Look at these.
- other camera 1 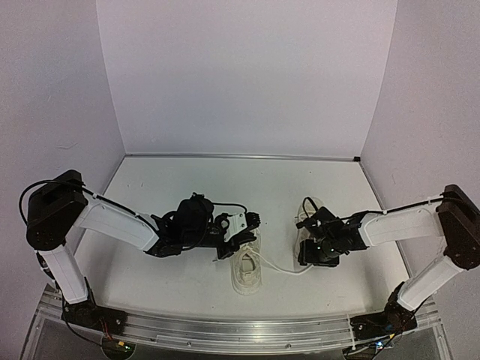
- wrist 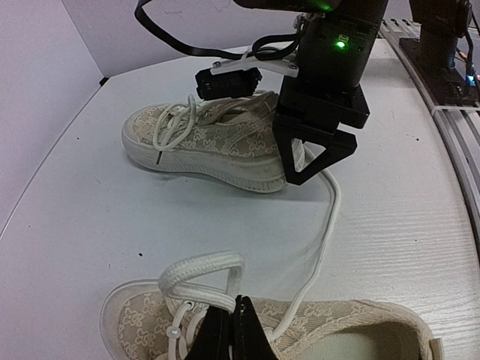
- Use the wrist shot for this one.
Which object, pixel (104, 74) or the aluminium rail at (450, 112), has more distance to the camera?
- Pixel (104, 74).
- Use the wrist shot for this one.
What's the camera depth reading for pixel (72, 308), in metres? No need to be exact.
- ~0.22 m.
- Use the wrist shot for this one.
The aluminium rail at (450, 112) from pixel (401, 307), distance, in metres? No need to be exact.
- ~0.25 m.
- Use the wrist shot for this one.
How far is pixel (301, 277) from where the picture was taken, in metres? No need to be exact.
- ~0.20 m.
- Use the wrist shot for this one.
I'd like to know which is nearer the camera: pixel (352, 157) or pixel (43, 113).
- Pixel (352, 157).
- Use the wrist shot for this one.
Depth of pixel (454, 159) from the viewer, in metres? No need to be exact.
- ~0.21 m.
